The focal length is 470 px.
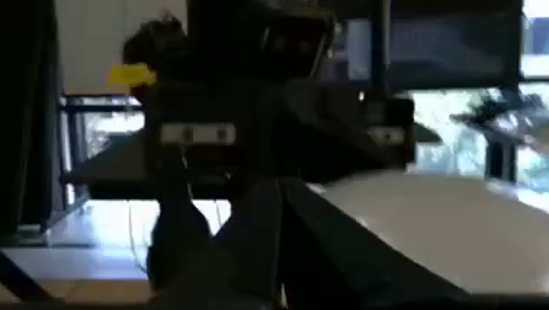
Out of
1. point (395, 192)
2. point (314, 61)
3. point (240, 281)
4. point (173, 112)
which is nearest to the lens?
point (240, 281)

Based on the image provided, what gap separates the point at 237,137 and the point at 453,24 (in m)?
3.115

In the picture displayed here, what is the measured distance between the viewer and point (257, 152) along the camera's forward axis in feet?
0.840

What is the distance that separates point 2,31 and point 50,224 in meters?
1.232

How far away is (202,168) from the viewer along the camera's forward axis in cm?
26.3

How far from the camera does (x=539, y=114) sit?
6.971ft

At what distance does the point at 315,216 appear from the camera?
0.085 m

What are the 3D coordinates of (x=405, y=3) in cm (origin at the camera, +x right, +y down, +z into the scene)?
(83.5, -96.9, 301.7)

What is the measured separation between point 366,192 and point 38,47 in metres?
2.949

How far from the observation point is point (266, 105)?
9.98 inches

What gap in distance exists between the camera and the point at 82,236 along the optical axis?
111.58 inches

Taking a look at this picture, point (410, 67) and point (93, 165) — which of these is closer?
point (93, 165)

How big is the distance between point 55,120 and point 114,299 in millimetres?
2493

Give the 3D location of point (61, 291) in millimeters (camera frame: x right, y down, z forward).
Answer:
(-333, 213, 724)

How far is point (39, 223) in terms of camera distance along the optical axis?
112.39 inches

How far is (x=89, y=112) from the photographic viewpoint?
117.22 inches

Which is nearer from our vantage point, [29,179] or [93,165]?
[93,165]

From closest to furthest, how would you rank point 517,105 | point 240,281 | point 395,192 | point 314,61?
point 240,281, point 395,192, point 314,61, point 517,105

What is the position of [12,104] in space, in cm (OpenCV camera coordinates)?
(-157.5, -30.1, 267.6)

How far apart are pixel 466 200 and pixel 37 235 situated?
306.0cm

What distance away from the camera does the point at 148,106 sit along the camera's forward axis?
0.247 meters

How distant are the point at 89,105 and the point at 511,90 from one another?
8.944 ft

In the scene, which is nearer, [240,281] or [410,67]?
[240,281]
